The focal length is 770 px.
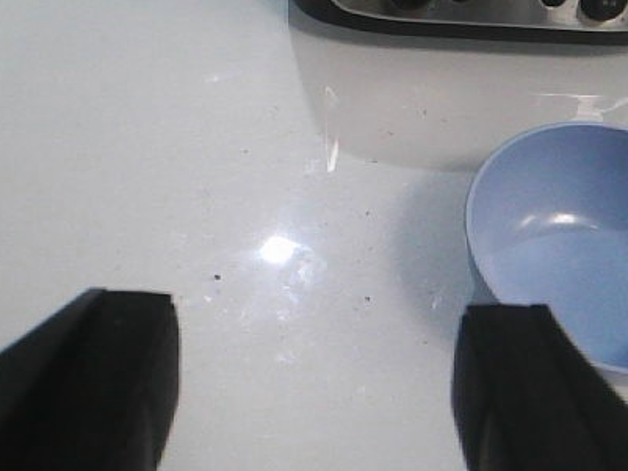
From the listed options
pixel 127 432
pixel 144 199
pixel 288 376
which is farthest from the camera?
pixel 144 199

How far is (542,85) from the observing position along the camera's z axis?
1.557 ft

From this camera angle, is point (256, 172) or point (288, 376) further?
point (256, 172)

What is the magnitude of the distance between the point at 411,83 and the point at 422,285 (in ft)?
0.466

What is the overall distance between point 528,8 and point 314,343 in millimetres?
241

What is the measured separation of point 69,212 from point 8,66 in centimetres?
12.1

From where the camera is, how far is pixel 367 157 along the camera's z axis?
0.442 m

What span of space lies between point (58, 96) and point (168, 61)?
69 millimetres

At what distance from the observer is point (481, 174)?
365 mm

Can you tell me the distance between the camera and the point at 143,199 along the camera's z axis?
423 mm

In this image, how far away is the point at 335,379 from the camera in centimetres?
37.0

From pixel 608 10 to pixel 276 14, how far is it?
20.9 cm

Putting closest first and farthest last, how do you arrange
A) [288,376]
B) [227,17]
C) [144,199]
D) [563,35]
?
[288,376]
[144,199]
[563,35]
[227,17]

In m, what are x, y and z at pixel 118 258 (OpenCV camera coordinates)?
(-0.101, 0.012, 0.402)

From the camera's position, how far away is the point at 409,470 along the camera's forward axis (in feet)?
1.147

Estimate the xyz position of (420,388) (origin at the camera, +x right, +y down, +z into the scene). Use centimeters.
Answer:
(5.0, 7.2, 36.9)

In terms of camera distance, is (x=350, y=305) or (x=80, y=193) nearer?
(x=350, y=305)

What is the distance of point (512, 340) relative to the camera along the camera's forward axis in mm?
104

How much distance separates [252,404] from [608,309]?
7.17 inches

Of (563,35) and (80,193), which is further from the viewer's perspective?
(563,35)

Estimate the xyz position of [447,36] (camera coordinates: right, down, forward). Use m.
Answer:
(0.084, -0.126, 0.477)

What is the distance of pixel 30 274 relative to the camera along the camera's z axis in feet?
1.303

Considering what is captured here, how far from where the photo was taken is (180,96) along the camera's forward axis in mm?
464
